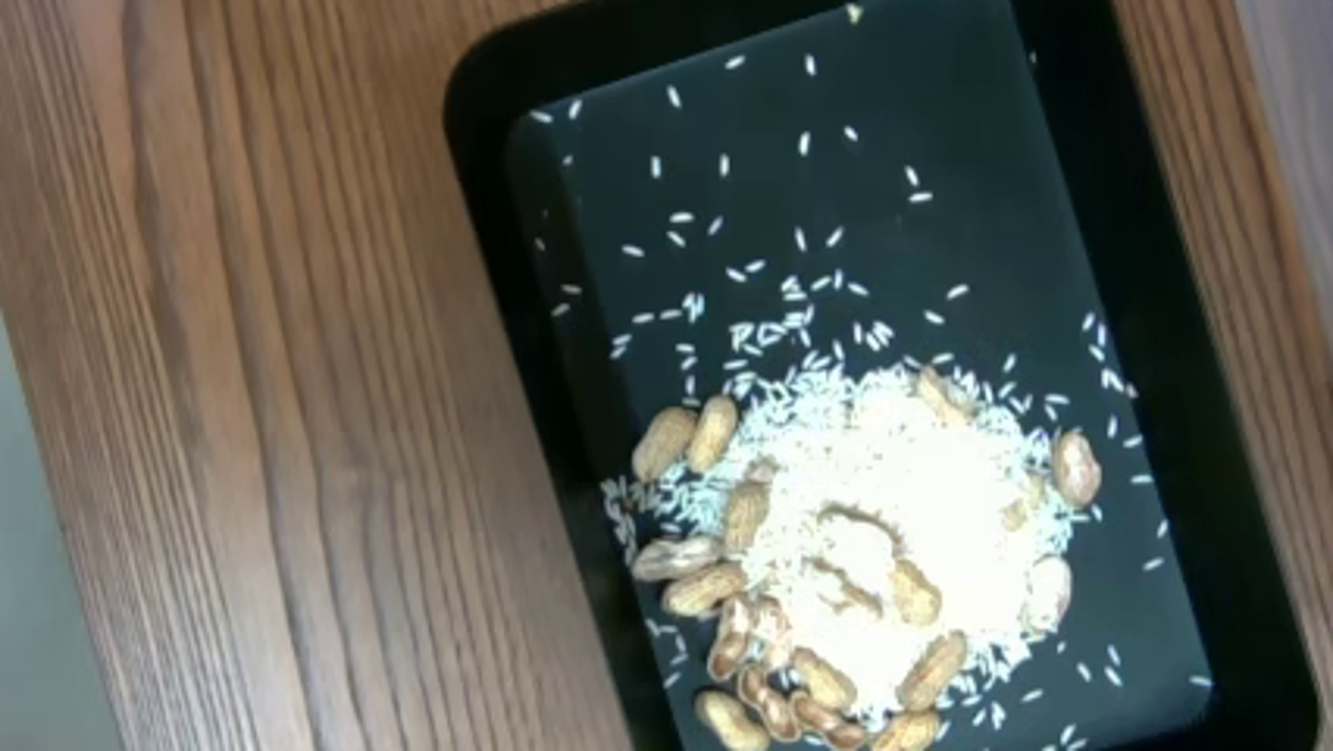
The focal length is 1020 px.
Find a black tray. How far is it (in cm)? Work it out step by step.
Position in the image: (977, 76)
Endpoints: (561, 504), (1200, 314)
Size in pixels = √((1200 - 561)² + (504 - 314)²) = 667 px
Actual size ≈ 19.4 cm
Depth = focal length × actual size / size in pixels = 1020 × 19.4 / 667 = 29.7 cm
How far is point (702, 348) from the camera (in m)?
0.32
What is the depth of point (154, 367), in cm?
33.9
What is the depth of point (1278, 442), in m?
0.32
